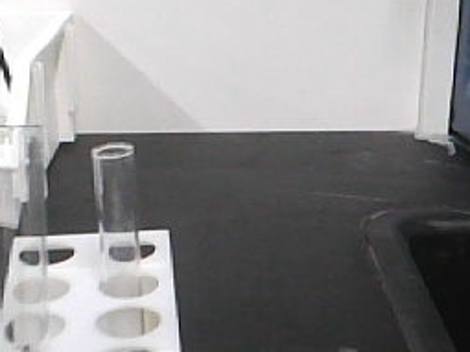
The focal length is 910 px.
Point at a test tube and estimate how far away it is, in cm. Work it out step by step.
Pixel: (115, 163)
Endpoints: (112, 142), (119, 295)
Span in pixels = sqrt((119 - 112)**2 + (295 - 142)**2) = 153 px
True span ~ 5.9 cm
Distance from the camera = focal length * true span / span in pixels = 910 * 5.9 / 153 = 35.1 cm
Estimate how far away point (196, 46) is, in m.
0.811
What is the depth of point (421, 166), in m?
0.747
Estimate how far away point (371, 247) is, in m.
0.602
